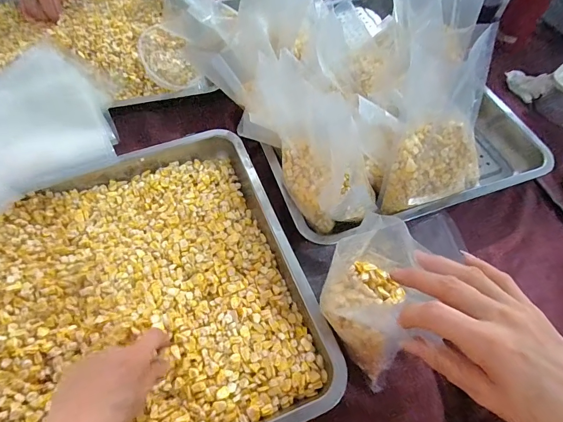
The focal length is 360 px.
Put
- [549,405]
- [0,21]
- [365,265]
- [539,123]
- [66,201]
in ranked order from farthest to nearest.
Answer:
[0,21] > [539,123] > [66,201] > [365,265] > [549,405]

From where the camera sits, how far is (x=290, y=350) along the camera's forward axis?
1.286 feet

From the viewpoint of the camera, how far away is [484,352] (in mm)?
212

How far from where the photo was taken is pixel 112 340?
36.9 cm

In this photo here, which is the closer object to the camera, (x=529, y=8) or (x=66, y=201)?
(x=66, y=201)

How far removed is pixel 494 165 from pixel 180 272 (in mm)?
494

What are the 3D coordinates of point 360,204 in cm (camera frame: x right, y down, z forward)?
(9.6, -0.8, 43.3)

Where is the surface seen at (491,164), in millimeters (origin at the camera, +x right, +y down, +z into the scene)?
(330, -72, 558)

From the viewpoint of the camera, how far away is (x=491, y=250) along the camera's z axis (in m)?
0.49

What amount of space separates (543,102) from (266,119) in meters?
0.52

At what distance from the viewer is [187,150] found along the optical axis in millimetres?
535

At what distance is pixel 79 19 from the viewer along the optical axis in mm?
649

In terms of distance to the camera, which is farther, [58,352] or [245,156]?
[245,156]

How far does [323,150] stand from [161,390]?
314 millimetres

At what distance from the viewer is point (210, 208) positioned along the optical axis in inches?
19.03

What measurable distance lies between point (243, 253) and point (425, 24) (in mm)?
366

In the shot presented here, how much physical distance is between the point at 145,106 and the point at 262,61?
255 millimetres

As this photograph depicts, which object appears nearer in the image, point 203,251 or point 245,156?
point 203,251

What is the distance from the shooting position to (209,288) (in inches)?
16.69

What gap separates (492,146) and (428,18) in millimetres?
244

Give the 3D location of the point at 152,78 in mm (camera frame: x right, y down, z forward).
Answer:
(-225, -231, 621)

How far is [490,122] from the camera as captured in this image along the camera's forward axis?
0.57m

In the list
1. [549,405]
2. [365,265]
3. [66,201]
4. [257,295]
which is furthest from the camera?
[66,201]
